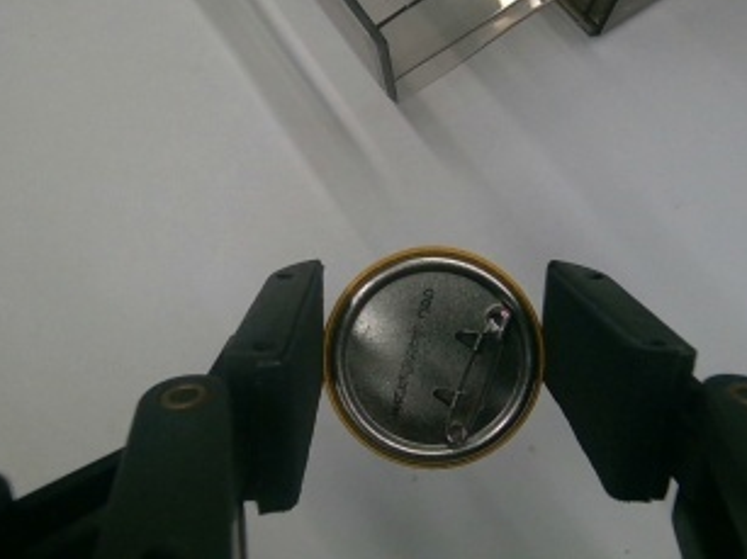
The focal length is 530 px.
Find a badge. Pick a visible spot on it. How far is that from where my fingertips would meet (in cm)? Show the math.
Where the fingertips would meet: pixel (430, 298), depth ≈ 11.2 cm
Badge: pixel (434, 356), depth ≈ 8.6 cm
Ahead = object depth - fingertip depth = 8.6 - 11.2 = -2.6 cm
Right of the fingertips ≈ -0.1 cm
Down from the fingertips ≈ 0.8 cm
Distance = sqrt(ahead^2 + right^2 + down^2) = sqrt((-2.6)^2 + (-0.1)^2 + 0.8^2) = 2.7 cm
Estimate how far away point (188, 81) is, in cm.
19.2
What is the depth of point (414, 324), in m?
0.086
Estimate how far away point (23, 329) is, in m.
0.166
